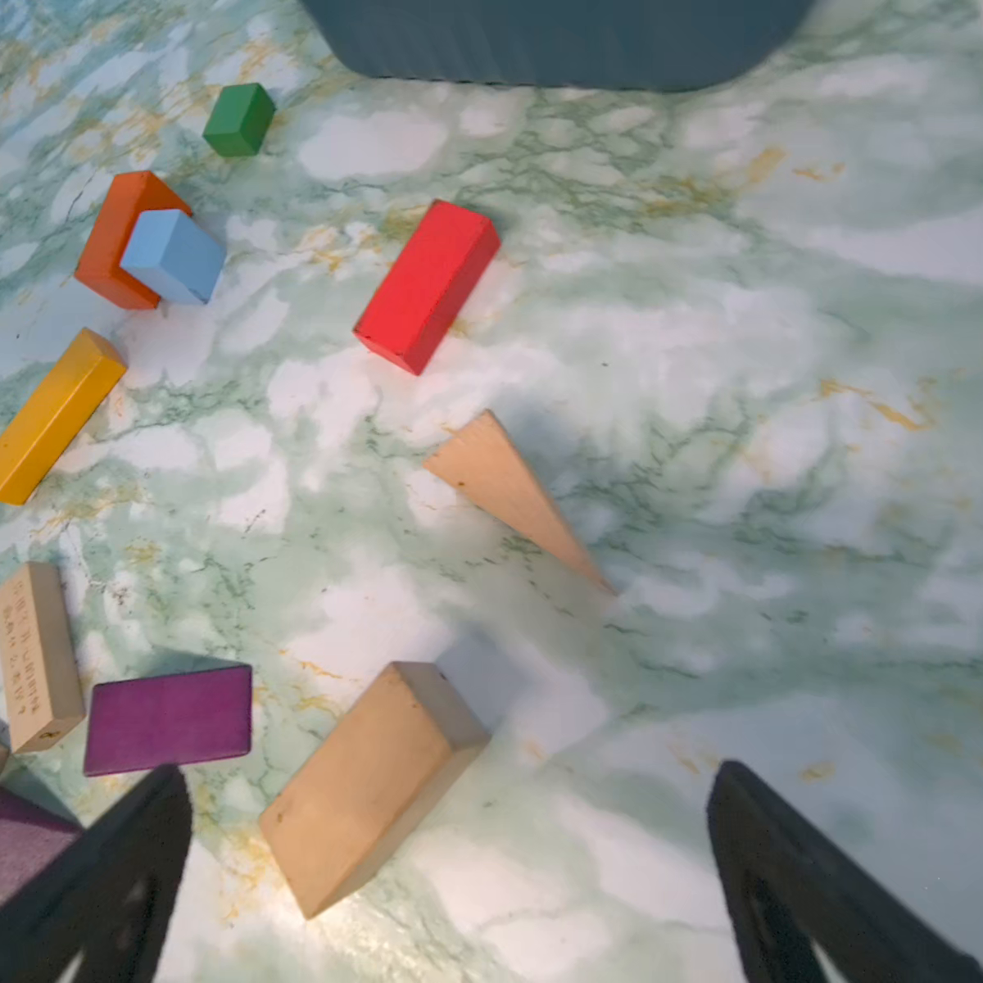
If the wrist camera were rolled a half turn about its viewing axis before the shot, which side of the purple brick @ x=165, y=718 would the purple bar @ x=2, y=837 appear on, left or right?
right

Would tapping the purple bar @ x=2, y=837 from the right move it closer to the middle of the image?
no

